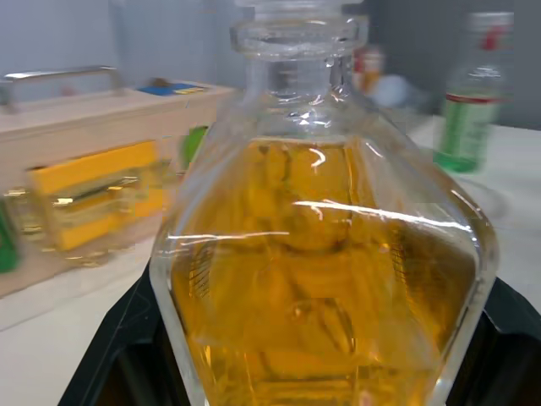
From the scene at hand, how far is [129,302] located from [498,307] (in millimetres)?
74

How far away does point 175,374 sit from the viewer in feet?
0.211

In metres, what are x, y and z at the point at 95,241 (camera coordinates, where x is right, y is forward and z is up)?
(-0.155, 0.296, -0.036)

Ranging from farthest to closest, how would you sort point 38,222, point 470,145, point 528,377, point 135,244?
1. point 470,145
2. point 135,244
3. point 38,222
4. point 528,377

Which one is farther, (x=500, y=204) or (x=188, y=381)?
(x=500, y=204)

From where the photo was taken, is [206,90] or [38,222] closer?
[38,222]

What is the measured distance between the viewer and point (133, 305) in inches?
2.63

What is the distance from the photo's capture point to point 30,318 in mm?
259

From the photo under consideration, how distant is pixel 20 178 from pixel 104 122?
0.077 metres

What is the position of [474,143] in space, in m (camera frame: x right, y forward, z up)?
(0.273, 0.434, 0.077)

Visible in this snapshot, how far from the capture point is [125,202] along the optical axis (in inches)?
12.15

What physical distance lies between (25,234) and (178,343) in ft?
0.871

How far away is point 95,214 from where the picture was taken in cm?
29.0

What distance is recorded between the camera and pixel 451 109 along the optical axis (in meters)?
0.433

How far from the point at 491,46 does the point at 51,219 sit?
1.648ft

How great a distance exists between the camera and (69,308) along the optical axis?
0.881 feet

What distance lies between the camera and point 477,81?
404 mm
